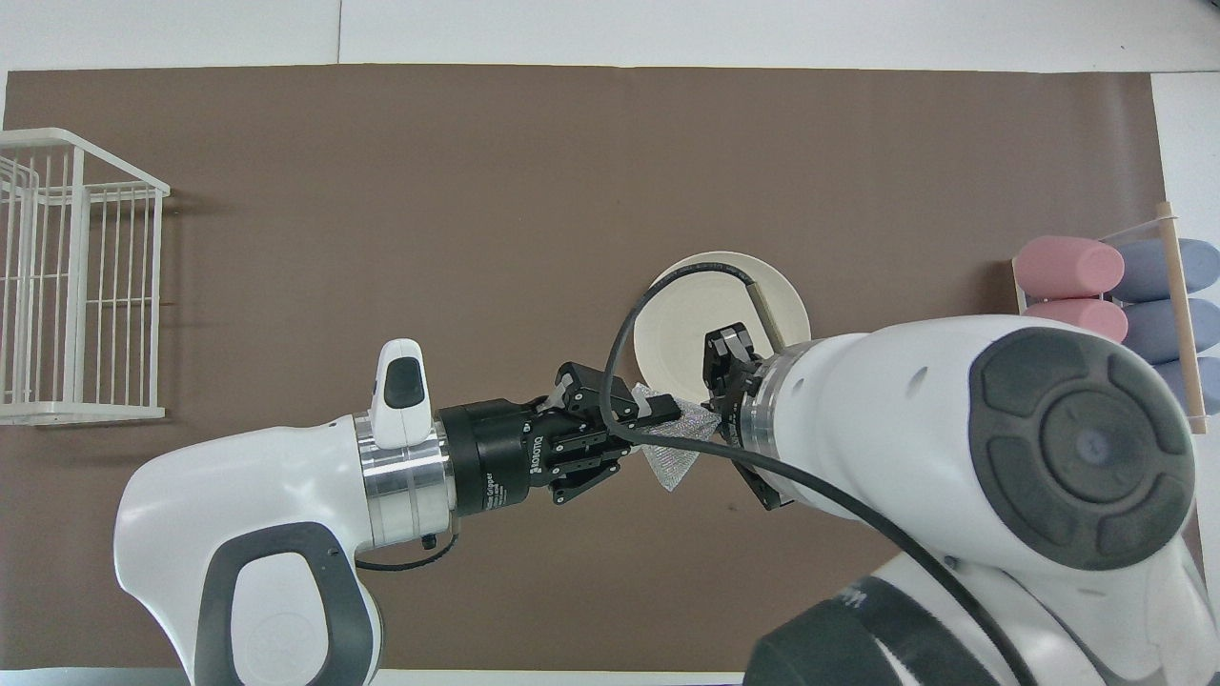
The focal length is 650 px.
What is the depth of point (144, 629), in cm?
81.3
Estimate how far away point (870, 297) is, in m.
0.864
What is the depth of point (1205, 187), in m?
0.882
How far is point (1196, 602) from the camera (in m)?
0.217
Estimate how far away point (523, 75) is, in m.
0.893
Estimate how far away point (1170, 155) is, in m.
0.883
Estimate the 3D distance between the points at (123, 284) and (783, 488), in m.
0.920
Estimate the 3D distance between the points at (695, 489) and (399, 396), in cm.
52.0
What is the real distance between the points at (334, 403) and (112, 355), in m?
0.293
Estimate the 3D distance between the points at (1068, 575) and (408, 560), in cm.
77.9
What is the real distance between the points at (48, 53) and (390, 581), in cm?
87.7
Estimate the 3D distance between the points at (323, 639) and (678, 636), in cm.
57.0
